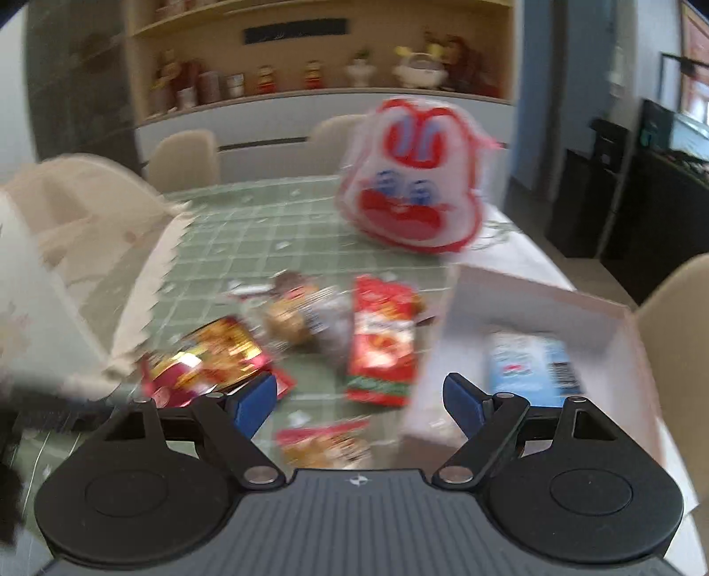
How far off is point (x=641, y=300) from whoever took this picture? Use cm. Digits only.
149
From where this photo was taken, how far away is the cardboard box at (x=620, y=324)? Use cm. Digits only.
26
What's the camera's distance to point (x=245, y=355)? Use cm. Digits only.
30
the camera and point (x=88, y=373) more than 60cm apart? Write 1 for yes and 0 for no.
0
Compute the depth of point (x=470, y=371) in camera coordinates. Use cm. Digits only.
29
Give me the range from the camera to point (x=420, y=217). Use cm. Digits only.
41
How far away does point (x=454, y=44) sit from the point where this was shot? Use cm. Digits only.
114
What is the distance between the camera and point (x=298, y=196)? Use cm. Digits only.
61
